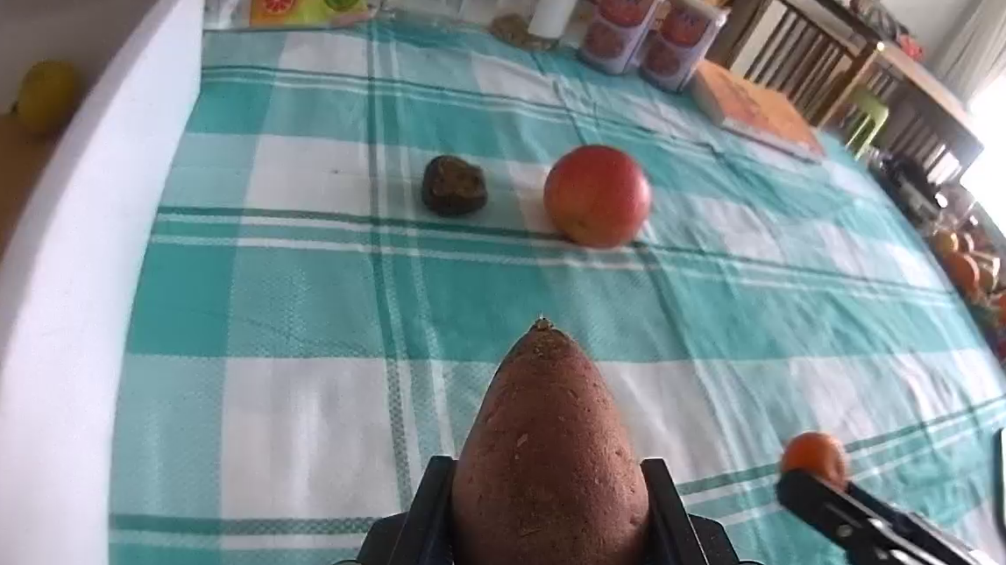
[request] Is the apple wider than a width of 0.1 m? Return a boolean.
[reply] False
[request] If the robot picked up the checked cloth @ column 726, row 295, which way would it have to carry it in the image to reach the apple, down or up?
[reply] Up.
[request] Centring the checked cloth @ column 726, row 295 horizontally in the frame: does it need to travel right or left?
[reply] Left.
